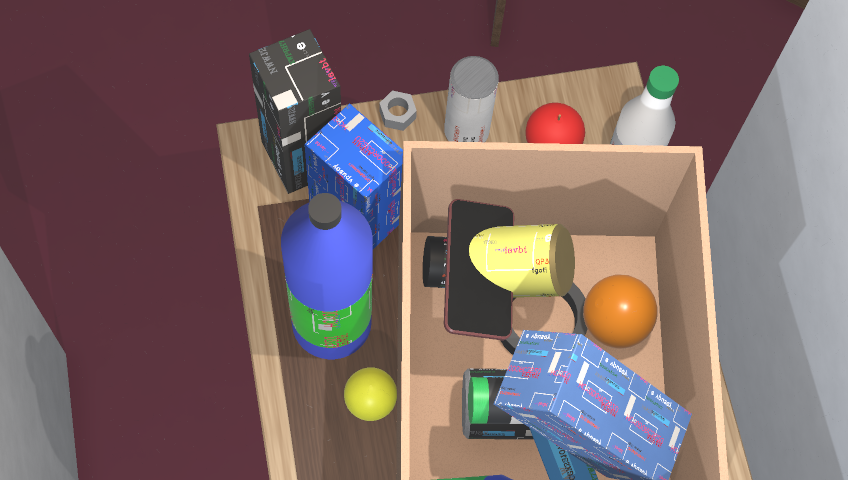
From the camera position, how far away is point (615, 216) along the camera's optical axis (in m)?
1.60

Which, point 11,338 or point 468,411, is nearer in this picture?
point 468,411

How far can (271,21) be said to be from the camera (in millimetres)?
2592

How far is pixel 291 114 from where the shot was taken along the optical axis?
1491 mm

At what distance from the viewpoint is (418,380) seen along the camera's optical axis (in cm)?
157.6

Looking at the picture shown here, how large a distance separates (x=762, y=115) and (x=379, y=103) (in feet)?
1.79

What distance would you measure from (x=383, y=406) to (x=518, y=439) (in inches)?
5.76

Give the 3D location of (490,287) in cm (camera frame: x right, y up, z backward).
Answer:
(6.8, -4.8, -147.3)

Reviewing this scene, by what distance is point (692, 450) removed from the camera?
1.44 metres

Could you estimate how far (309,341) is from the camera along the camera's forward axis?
1.55m

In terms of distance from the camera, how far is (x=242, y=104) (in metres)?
2.53

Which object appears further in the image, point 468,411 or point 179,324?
point 179,324

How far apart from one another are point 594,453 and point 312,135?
1.514ft

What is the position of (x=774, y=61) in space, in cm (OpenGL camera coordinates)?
(62.9, 32.0, -260.1)

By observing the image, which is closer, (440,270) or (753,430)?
(440,270)

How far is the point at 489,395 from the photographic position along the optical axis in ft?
4.60

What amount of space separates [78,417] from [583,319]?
1037 millimetres
